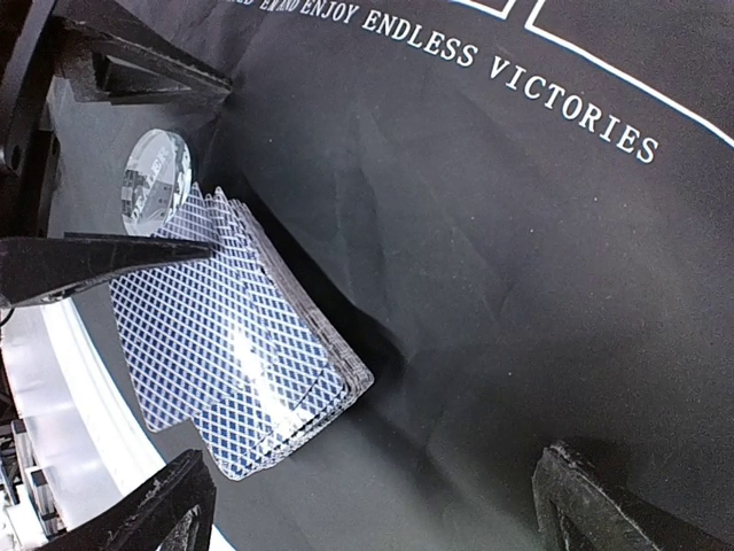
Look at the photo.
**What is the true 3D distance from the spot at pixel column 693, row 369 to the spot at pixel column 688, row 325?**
Roughly 12 mm.

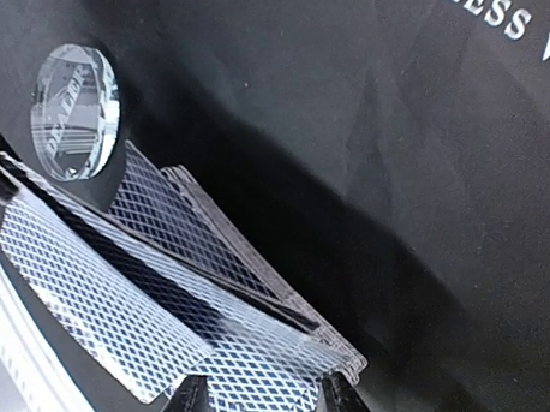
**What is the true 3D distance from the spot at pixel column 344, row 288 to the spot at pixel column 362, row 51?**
Roughly 64 mm.

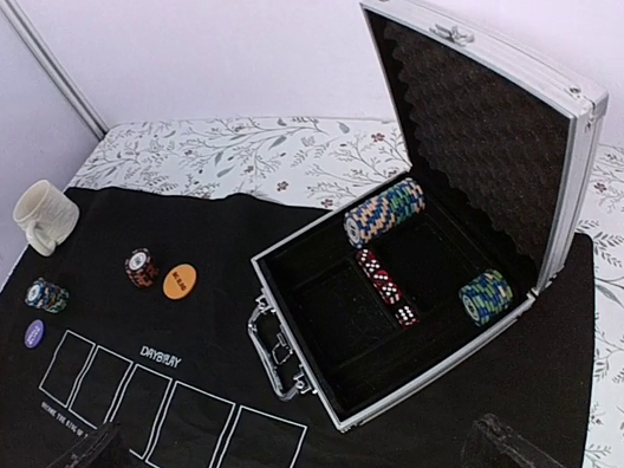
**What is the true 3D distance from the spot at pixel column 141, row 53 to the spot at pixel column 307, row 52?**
Roughly 306 mm.

